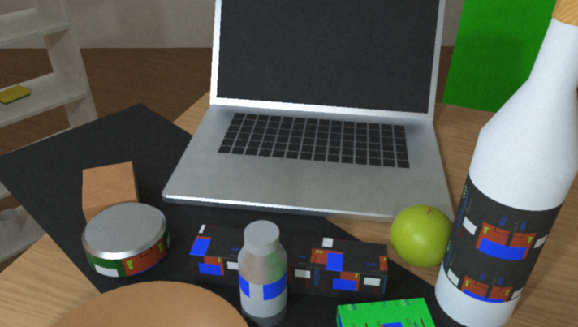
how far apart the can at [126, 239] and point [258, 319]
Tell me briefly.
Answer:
~16.1 cm
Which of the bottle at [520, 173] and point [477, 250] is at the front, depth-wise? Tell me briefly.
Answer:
The bottle at [520, 173], I think.
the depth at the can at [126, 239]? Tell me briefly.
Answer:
Depth: 48.6 cm.
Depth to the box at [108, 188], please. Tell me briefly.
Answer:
Depth: 55.6 cm.
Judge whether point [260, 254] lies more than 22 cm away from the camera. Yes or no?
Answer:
Yes
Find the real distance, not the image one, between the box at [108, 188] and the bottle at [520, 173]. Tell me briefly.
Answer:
~43.7 cm
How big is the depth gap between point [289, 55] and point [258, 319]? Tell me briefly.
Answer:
My estimate is 31.4 cm.
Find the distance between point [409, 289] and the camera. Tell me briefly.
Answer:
47.9 cm from the camera.
